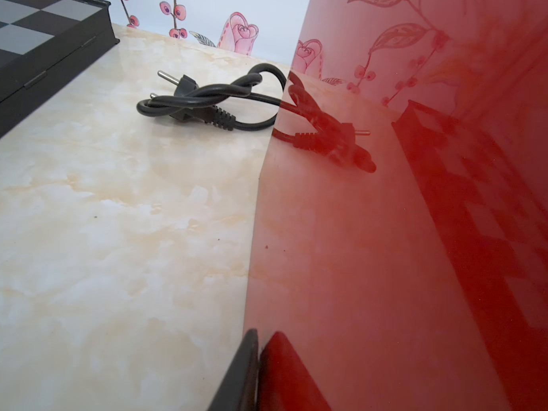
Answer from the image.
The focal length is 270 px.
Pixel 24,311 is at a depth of 6 in.
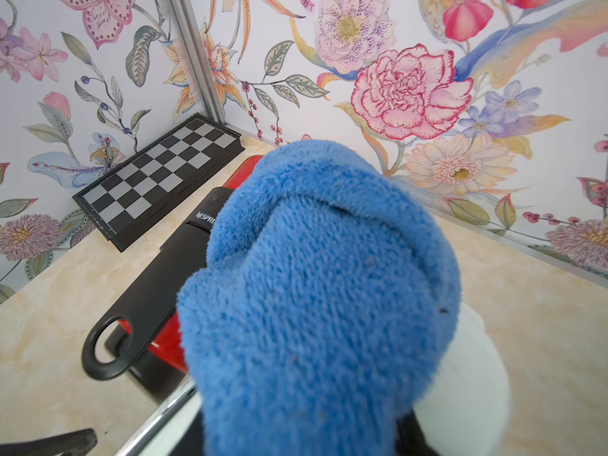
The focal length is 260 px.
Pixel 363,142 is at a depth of 18 in.
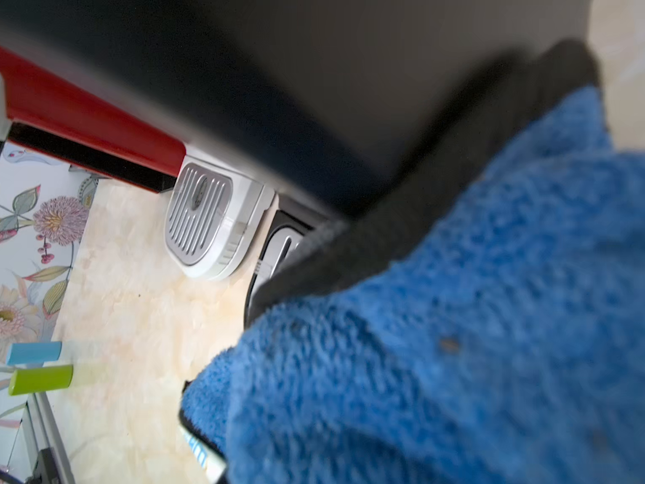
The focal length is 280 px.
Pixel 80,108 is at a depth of 8 in.
